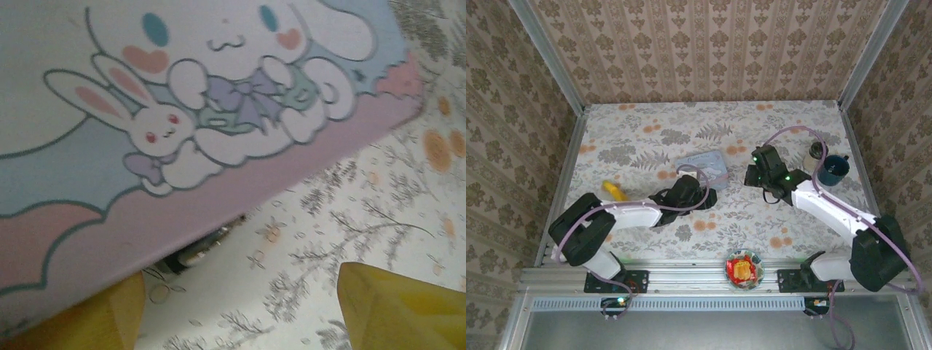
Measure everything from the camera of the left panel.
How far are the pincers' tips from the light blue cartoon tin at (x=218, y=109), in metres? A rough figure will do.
0.06 metres.
